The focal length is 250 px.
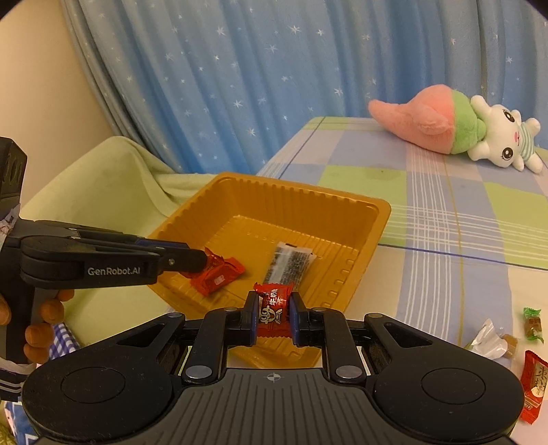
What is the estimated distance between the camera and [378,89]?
1.851 feet

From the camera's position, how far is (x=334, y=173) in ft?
1.42

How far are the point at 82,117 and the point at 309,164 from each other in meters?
1.23

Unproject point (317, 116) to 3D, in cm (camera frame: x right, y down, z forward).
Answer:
(13.3, -36.4, 70.5)

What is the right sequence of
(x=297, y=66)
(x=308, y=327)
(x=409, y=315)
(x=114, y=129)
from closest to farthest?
1. (x=308, y=327)
2. (x=409, y=315)
3. (x=297, y=66)
4. (x=114, y=129)

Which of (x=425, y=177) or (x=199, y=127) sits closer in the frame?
(x=425, y=177)

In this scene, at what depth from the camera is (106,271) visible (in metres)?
0.12

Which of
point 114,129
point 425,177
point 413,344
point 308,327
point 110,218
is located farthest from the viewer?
point 114,129

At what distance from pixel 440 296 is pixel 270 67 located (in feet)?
2.39

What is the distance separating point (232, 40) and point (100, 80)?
2.396 feet

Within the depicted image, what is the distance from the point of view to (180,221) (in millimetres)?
350

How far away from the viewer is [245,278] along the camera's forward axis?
12.56 inches

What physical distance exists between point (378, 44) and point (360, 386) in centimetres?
71.1

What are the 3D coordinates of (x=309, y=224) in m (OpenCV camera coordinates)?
(0.047, -0.016, 0.336)

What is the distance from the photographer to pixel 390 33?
43.7 centimetres

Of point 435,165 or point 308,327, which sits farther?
point 435,165

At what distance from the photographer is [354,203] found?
0.28 metres

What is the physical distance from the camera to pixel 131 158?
972mm

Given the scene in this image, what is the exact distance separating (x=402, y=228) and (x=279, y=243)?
166mm

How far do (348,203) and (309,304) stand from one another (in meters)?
0.12

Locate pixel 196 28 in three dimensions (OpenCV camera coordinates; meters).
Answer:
(-0.248, -0.676, 0.596)

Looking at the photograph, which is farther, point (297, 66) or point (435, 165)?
point (297, 66)

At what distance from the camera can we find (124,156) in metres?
0.95
